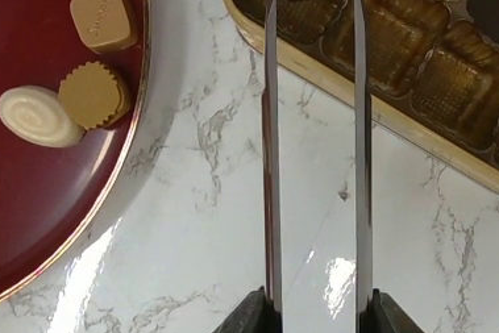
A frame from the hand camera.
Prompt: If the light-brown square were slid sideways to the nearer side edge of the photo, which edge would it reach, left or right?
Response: left

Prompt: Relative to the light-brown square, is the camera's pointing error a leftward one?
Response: no

